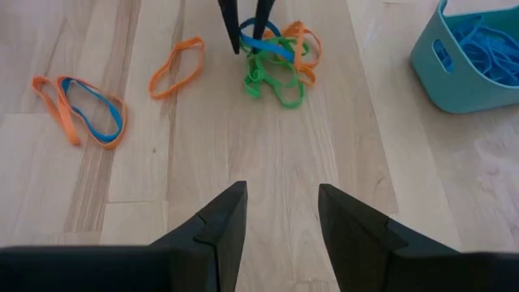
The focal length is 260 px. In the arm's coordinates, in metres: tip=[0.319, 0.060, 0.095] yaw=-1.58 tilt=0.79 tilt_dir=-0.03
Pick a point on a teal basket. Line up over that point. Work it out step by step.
Teal basket: at (462, 90)
Spot straight below the gripper: (269, 226)
Error right in the image: about 0.166 m
Error up in the image: about 0.110 m
Image right, in the arm's axes = (cos(yaw), sin(yaw)) = (cos(-1.58), sin(-1.58)) = (-0.009, -1.000)
Image up, in the arm's axes = (-sin(yaw), cos(yaw)) = (1.000, -0.009)
Move = error right * image right + error up * image up = 0.166 * (-0.009, -1.000) + 0.110 * (1.000, -0.009) = (0.109, -0.167) m
Target = tip + move = (0.319, 0.060) + (0.109, -0.167) = (0.428, -0.107) m
Length of the move = sqrt(0.109^2 + (-0.167)^2) = 0.199 m
Lined up before the move (within 0.02 m)? 0.199 >= 0.02, so no
